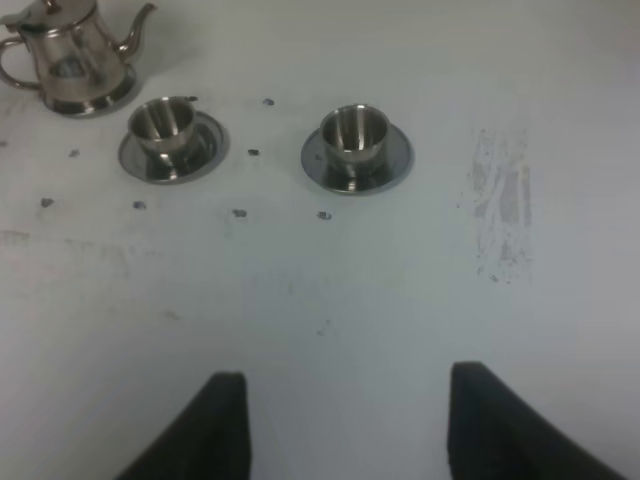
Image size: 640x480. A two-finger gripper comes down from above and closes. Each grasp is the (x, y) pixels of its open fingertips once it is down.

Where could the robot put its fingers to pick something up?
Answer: [[119, 154], [218, 133]]

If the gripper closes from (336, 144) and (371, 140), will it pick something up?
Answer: No

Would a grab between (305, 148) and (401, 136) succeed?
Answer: Yes

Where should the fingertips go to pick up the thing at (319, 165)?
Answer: [[304, 160], [407, 149]]

